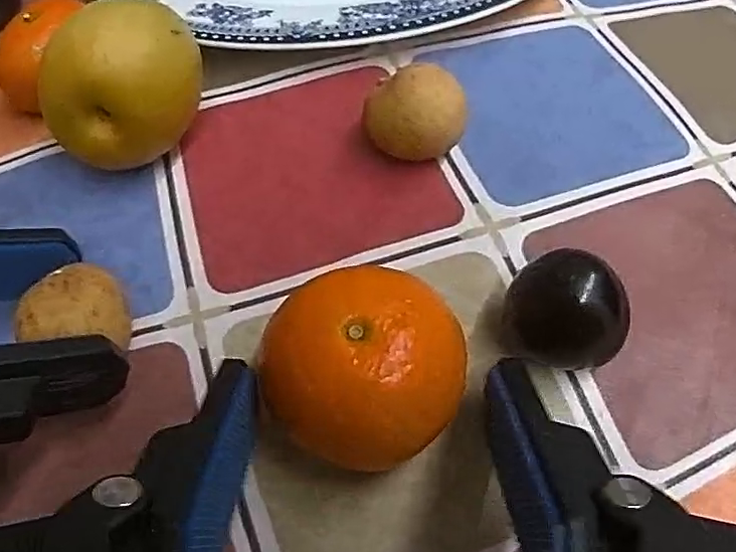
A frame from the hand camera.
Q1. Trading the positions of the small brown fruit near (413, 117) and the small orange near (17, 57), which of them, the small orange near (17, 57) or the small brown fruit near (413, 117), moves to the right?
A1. The small orange

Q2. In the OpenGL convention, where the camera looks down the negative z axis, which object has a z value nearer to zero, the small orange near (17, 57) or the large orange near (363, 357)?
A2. The large orange

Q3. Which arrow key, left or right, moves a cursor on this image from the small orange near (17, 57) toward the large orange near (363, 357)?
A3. Right

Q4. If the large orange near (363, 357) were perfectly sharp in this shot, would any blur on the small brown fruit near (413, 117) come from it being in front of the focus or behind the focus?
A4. Behind the focus

